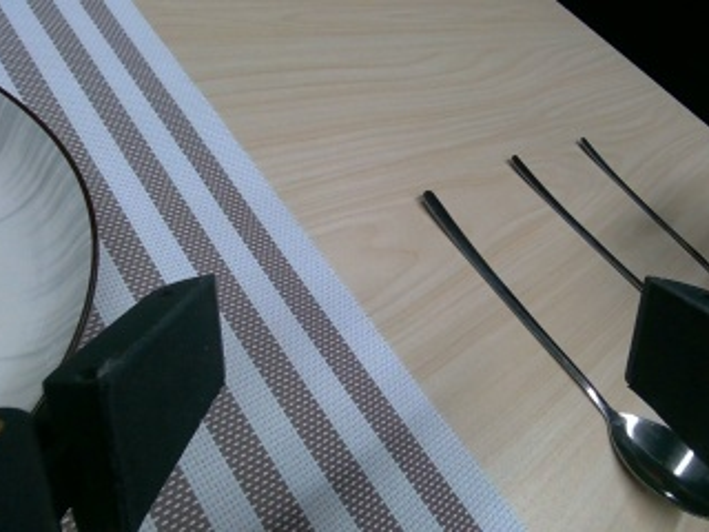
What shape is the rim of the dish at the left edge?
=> The visible part of the rim is curved, like part of a circle.
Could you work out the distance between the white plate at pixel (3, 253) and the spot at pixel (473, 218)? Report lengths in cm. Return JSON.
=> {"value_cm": 19.8}
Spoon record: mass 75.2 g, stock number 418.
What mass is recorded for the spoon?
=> 75.2 g
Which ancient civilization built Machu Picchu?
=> The Inca
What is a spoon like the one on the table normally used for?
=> It is used for scooping up and eating food.
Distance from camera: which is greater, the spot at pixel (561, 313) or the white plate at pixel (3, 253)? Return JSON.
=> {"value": "spot at pixel (561, 313)"}
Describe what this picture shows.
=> A dark gripper is over a light wooden table with a striped placemat, part of a pale dish with a dark rim, and a metal spoon beside two other thin metal handles.
